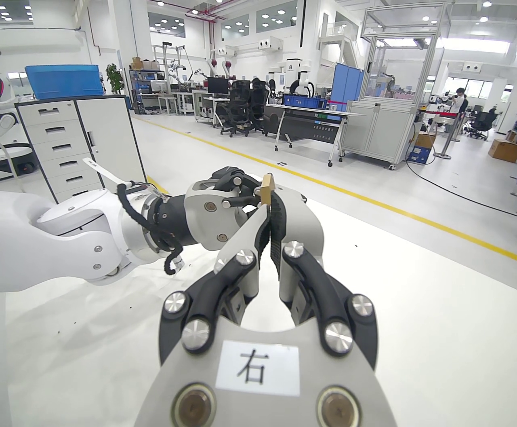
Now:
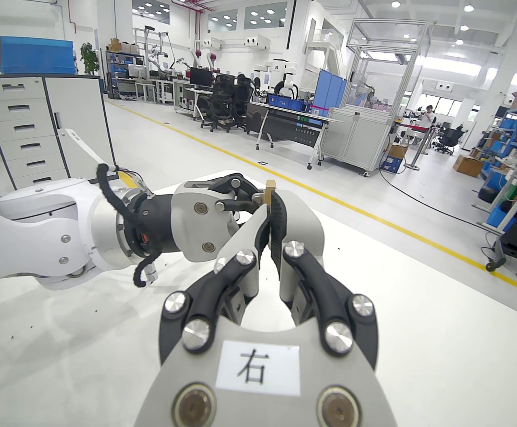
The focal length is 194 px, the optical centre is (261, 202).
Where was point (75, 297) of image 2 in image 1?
[113, 293]
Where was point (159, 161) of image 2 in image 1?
[183, 169]
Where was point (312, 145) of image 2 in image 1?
[332, 142]
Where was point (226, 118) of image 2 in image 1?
[244, 123]
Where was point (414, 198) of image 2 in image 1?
[446, 189]
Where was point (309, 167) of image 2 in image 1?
[330, 164]
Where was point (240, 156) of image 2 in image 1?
[259, 159]
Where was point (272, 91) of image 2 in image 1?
[287, 91]
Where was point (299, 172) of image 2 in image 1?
[319, 170]
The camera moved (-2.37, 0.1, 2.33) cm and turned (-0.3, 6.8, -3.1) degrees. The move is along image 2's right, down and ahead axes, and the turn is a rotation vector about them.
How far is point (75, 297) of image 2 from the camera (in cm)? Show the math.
In image 1: (113, 293)
Lens distortion: too large to triangulate
Depth ≈ 23.0 cm
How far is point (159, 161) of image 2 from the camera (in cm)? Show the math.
In image 1: (183, 169)
Lens distortion: small
Corrected for the turn = (183, 169) rotated by (0.3, -6.8, 3.1) degrees = (157, 161)
Shift in x = 157 - 159 = -2 px, too small to triangulate
Depth ≈ 230.7 cm
